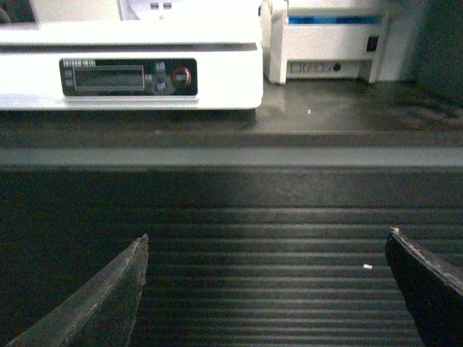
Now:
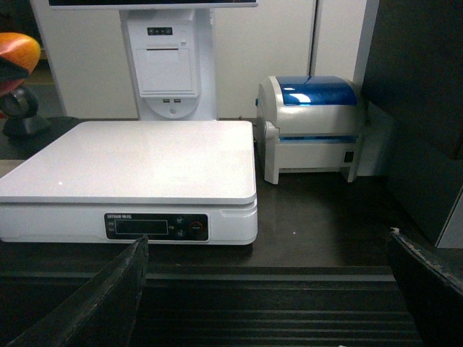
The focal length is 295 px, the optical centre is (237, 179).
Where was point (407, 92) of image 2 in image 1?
out of view
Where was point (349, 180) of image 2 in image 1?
[370, 79]
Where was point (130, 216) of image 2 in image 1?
[94, 63]
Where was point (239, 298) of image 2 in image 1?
[239, 184]
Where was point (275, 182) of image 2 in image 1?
[283, 81]
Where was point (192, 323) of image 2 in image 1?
[178, 224]
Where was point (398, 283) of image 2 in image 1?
on the gripper
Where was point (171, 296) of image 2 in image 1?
[150, 181]
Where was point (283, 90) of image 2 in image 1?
out of view
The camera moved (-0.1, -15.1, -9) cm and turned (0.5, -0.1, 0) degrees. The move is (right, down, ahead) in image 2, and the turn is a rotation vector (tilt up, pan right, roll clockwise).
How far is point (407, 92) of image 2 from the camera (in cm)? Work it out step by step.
Match in image 1: out of view, so can't triangulate
Estimated depth ≈ 35.6 cm
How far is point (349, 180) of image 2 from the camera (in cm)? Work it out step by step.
Match in image 1: (370, 79)
Lens distortion: small
With the camera's turn undone = (370, 79) rotated by (-0.5, 0.1, 0) degrees = (370, 82)
Shift in y = 82 - 180 = -98 px
Pixels from centre = 82 - 179 = -97 px
Depth = (focal length * move down - pixels from centre * move ahead) / shift = (295 * (-15.1) - (-97) * (-9)) / (-98) = (-4454.5 - 873) / (-98) = -5327.5 / (-98) = 54.4 cm
